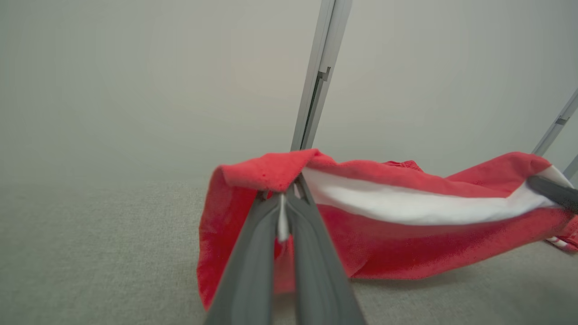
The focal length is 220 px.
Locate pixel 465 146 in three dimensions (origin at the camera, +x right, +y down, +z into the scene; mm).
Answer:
(657, -35, 801)

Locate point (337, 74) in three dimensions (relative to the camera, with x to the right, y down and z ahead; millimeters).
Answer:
(124, -204, 554)

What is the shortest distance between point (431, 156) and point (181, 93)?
0.82 metres

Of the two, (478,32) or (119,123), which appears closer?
(119,123)

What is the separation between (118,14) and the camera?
395 mm

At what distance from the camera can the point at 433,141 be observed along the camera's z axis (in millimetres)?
749

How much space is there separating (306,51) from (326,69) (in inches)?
2.74

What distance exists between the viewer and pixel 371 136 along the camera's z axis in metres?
0.68

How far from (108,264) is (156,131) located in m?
0.41

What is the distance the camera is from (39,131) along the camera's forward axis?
45.8 centimetres

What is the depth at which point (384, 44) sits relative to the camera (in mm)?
541

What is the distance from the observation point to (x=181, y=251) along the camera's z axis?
0.655 ft

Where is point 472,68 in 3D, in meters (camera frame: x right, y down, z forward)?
(0.547, -0.260, 0.636)

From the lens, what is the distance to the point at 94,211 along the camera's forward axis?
22.7 centimetres

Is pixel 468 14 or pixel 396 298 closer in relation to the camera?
pixel 396 298

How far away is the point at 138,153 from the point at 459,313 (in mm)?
640

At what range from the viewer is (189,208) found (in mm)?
254

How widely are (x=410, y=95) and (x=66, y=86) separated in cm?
83.2

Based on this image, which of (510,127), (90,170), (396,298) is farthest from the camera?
(510,127)

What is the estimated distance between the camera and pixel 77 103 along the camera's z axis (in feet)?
1.48

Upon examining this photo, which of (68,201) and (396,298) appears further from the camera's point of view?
(68,201)

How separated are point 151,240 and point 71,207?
109mm

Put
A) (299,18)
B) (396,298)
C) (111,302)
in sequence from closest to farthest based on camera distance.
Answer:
(111,302), (396,298), (299,18)
